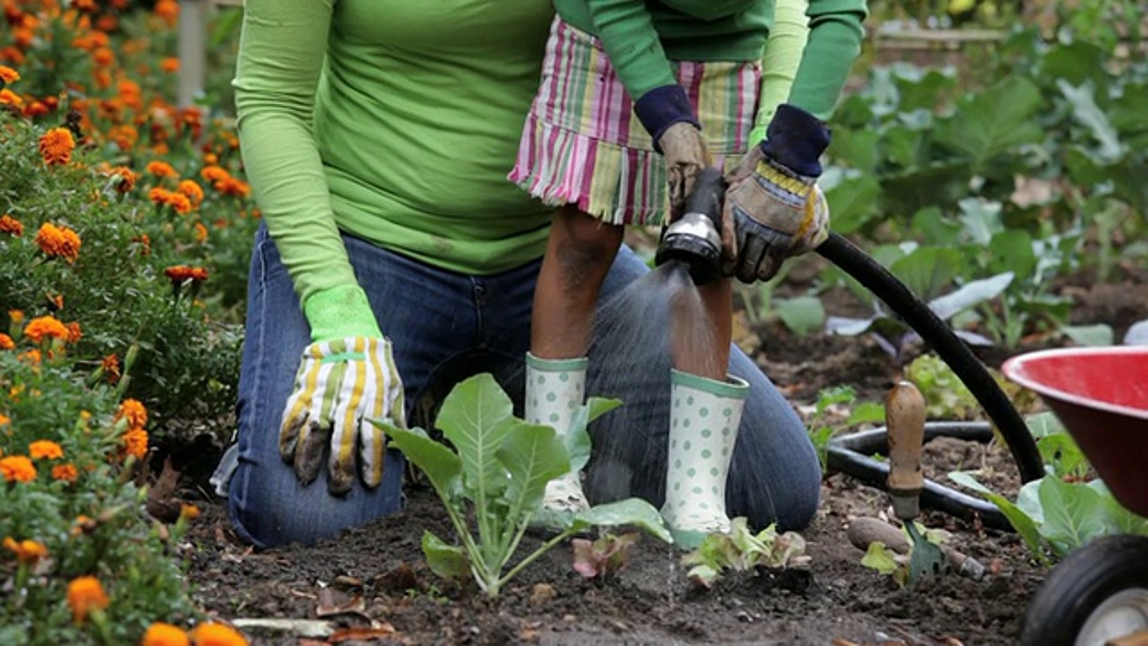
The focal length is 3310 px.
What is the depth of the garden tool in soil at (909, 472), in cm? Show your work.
Edge pixels: (897, 382), (922, 581)
Real size ~ 25.2 cm
Size in pixels = sqrt((922 - 897)**2 + (581 - 382)**2) = 201 px
Depth = focal length * real size / size in pixels = 3310 * 25.2 / 201 = 415.0 cm
